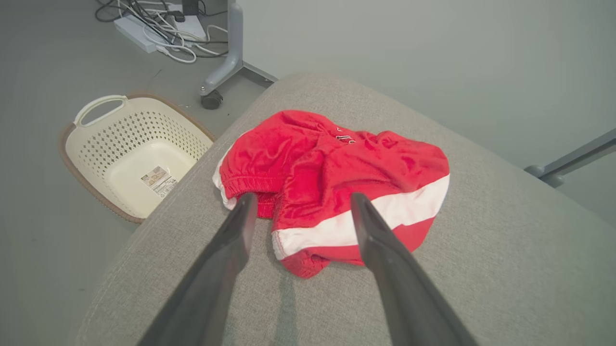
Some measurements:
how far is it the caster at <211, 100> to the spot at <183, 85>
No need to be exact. approximately 150 millimeters
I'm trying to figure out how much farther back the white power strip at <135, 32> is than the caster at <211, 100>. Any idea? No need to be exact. approximately 126 millimeters
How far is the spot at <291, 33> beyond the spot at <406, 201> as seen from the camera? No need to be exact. approximately 388 millimeters
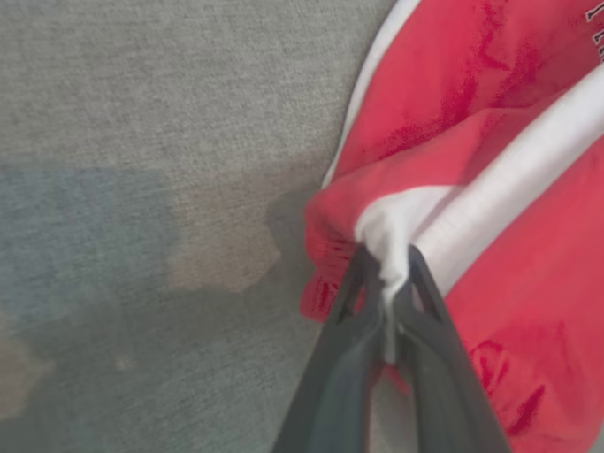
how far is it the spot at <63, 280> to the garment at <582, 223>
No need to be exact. approximately 138 millimeters
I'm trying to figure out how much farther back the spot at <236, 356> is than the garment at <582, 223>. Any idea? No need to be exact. approximately 32 millimeters
